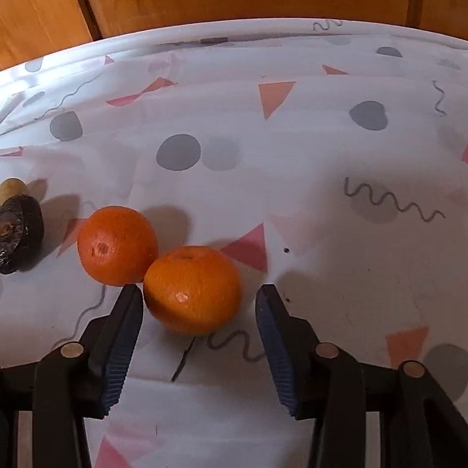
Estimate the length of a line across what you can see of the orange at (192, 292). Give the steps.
Real span: about 3.6 cm
Endpoints: (192, 246), (192, 334)
Span in pixels = 334 - 246 = 88 px
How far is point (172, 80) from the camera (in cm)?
26.2
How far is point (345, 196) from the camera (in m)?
0.162
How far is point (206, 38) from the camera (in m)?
0.300
